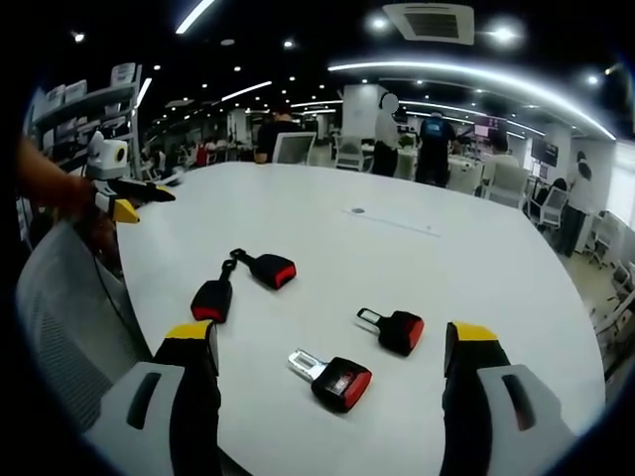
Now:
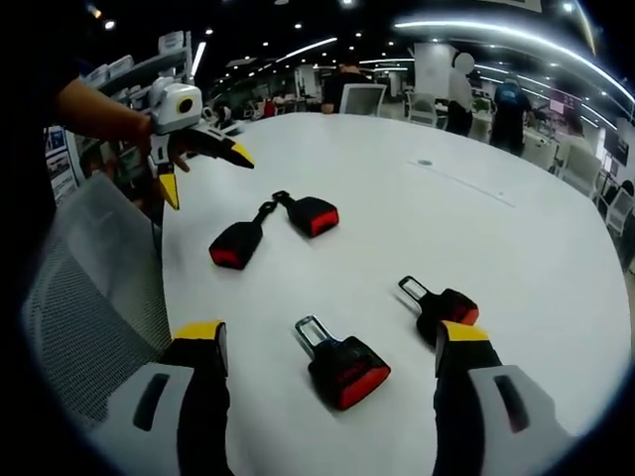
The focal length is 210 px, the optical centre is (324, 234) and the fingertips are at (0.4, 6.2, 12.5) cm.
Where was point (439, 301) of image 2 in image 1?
[391, 322]
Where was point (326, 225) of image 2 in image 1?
[287, 278]
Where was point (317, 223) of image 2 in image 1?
[280, 277]
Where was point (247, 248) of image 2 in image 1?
[225, 303]
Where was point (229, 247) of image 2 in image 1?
[209, 304]
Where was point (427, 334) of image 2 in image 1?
[392, 346]
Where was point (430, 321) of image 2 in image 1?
[389, 337]
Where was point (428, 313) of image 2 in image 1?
[384, 332]
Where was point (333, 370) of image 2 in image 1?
[331, 382]
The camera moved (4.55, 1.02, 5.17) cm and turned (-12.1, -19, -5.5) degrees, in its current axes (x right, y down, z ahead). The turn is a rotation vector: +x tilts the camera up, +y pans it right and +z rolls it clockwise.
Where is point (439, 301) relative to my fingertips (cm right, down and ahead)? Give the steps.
Same point in image 1: (391, 322)
Lens distortion: too large to triangulate
Depth ≈ 16.0 cm
Right of the camera ≈ 10.2 cm
Down from the camera ≈ 6.0 cm
From the fingertips = (right, down, depth) - fingertips = (10.2, 6.0, 16.0) - (0.4, 6.2, 12.5) = (9.8, -0.2, 3.5) cm
Would closing now pinch that exact spot? no
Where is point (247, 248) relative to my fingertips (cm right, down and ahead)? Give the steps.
Same point in image 1: (225, 303)
Lens distortion: too large to triangulate
Depth ≈ 24.6 cm
Right of the camera ≈ -9.4 cm
Down from the camera ≈ 1.7 cm
From the fingertips = (right, down, depth) - fingertips = (-9.4, 1.7, 24.6) - (0.4, 6.2, 12.5) = (-9.8, -4.5, 12.1) cm
Would closing now pinch that exact spot? no
